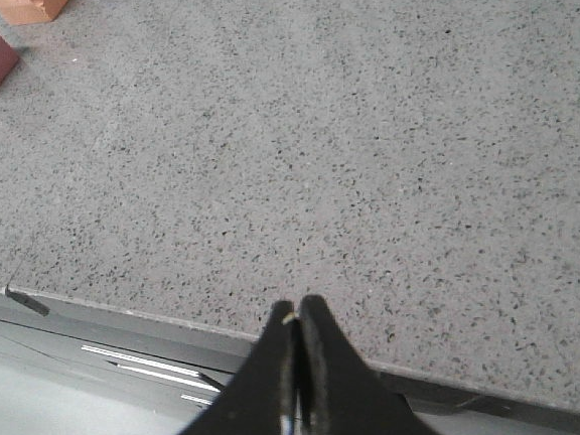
What is the depth value of point (372, 99)?
0.306 meters.
Tell me the distance from the viewpoint to point (537, 239).
0.227 meters.
is point (492, 410) closer than 0.1 meters to the camera
Return a boolean.
False
Point (206, 160) is how far from the camera?
0.322 meters.
Work out how far point (257, 230) is from the camera's viewpoint.
0.280 meters.
Next: point (99, 278) or point (491, 406), which is closer to the camera?
Point (491, 406).
